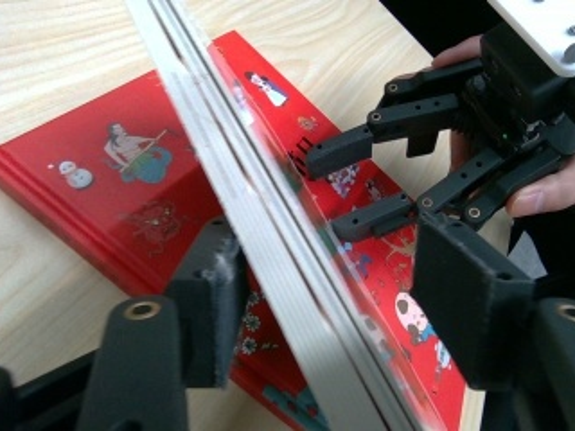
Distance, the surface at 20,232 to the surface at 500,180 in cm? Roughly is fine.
21
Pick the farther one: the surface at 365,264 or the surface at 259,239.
surface at 365,264
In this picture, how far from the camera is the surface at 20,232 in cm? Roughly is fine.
15
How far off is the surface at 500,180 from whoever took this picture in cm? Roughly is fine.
18
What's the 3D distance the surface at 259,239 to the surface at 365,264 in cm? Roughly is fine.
15
